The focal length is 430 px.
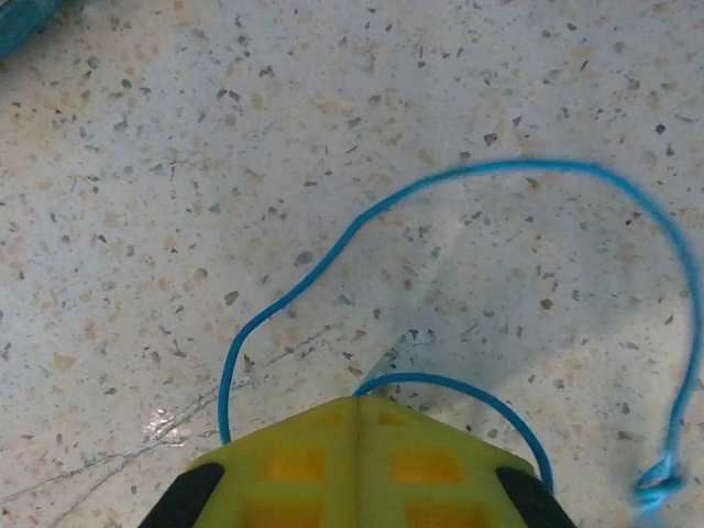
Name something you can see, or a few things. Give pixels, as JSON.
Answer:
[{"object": "blue cable", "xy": [462, 168]}]

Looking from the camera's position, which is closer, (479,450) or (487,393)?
(479,450)

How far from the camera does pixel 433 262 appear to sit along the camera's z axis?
0.310ft

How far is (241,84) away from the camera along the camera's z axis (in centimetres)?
9.9

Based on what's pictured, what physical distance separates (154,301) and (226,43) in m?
0.06

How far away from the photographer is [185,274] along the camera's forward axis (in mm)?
98

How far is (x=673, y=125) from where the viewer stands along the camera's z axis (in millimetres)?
92

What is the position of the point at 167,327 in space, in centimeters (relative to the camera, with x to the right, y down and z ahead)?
(-4.2, 1.5, 9.8)

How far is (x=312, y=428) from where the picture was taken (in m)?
0.07

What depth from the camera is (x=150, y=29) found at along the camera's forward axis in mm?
100

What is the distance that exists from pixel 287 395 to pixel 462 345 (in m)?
0.04

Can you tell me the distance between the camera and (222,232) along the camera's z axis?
98mm

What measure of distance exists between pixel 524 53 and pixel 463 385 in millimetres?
75

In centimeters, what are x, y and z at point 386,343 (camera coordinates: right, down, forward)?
(0.8, 1.8, 9.5)

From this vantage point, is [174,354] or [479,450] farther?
[174,354]

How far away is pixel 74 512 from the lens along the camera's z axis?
3.86 inches
